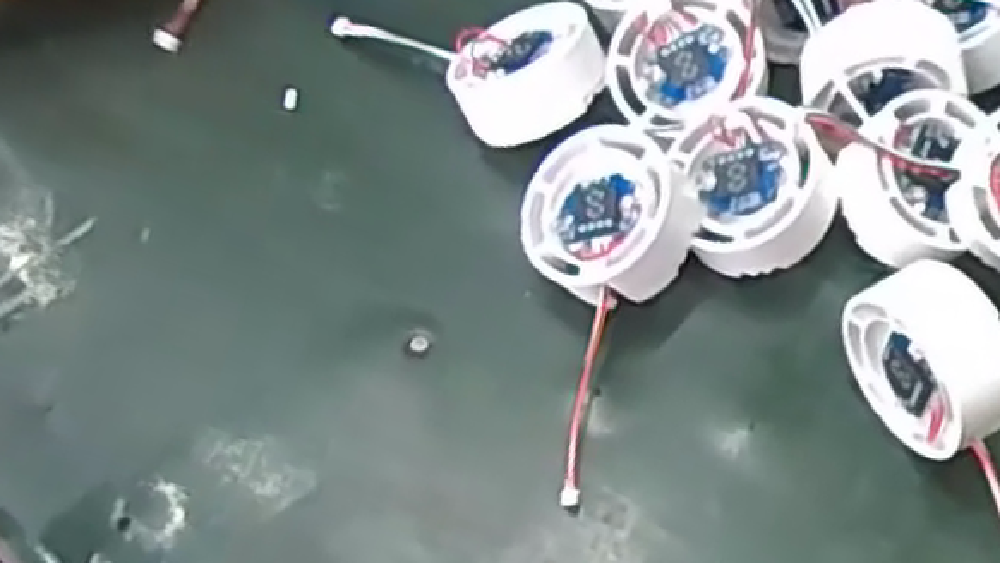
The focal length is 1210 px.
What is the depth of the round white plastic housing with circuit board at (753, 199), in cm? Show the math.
Opposite edges: (753, 96), (753, 278)
Real size ≈ 6.0 cm
Apparent size = 278 − 96 = 182 px
Depth = focal length × real size ÷ apparent size = 1210 × 6.0 ÷ 182 = 39.9 cm
